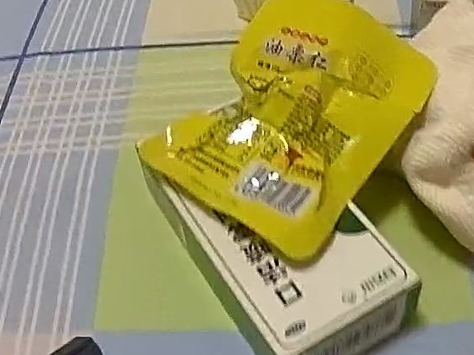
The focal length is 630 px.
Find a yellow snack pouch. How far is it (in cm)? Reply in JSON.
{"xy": [333, 87], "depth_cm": 24.0}
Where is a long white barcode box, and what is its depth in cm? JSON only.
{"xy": [314, 316], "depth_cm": 20.0}
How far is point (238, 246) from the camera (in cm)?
21.8
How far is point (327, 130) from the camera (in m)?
0.237
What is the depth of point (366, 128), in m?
0.239
